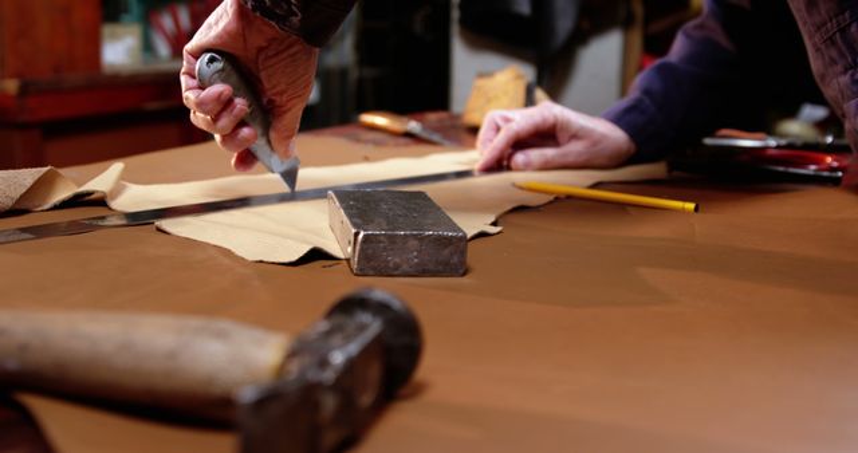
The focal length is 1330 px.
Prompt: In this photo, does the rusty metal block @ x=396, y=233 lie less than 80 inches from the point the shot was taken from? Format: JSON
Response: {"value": true}

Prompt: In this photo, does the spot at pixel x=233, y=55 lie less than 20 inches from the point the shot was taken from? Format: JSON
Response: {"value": false}

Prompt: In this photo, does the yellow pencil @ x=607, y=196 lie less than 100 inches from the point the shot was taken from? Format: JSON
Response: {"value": true}

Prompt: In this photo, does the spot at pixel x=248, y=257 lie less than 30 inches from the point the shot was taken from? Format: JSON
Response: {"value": false}

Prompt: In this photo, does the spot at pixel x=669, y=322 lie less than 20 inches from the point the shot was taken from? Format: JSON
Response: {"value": false}

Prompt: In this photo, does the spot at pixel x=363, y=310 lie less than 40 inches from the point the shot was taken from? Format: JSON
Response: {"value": true}

